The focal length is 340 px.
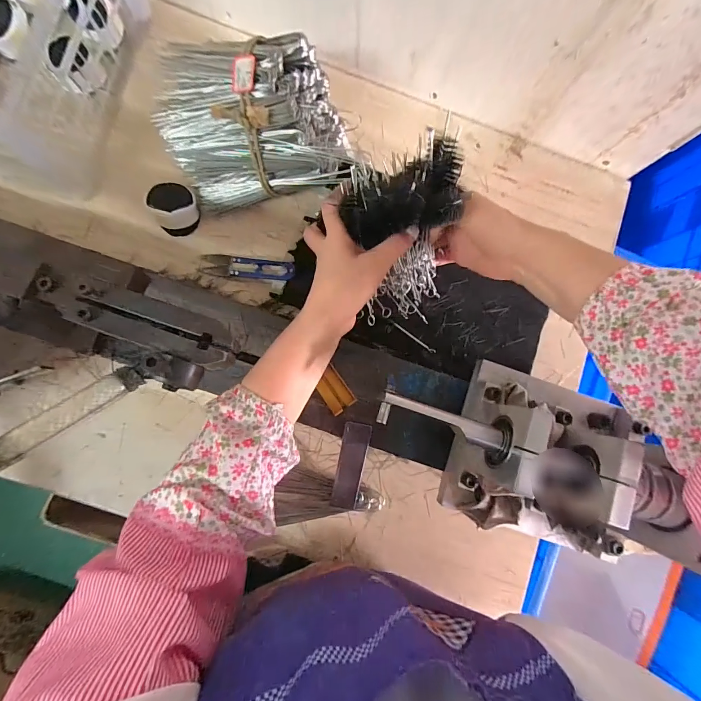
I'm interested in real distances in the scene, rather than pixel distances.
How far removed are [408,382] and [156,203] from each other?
348mm

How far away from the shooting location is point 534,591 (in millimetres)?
477

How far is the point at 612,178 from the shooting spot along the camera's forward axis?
460 mm

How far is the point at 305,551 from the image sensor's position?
0.39 metres

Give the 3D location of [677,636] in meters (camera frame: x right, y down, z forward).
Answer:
(0.552, 0.481, 0.578)

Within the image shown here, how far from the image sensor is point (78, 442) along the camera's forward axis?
0.38 meters

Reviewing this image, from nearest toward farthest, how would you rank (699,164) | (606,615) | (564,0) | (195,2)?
(564,0), (195,2), (606,615), (699,164)

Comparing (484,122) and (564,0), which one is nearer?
(564,0)

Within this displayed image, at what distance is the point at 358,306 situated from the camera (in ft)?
0.99

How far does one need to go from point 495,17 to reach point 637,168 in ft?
0.89

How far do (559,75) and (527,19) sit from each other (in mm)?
72

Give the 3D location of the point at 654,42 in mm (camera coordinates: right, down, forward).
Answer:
(281, -284, 317)

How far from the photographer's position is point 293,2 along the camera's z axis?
0.38 meters

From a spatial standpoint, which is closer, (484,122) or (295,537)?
(295,537)

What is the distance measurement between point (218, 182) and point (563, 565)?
2.989 ft

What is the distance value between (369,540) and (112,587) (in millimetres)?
263

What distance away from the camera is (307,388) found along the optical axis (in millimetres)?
297

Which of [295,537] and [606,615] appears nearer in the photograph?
[295,537]

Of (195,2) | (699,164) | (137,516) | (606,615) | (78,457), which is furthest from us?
(699,164)

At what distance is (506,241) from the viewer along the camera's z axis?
30.9cm

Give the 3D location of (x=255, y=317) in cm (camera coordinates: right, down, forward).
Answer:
(-10.1, -3.6, 36.7)

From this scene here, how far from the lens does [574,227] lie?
45.4 centimetres

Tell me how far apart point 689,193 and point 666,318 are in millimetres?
874
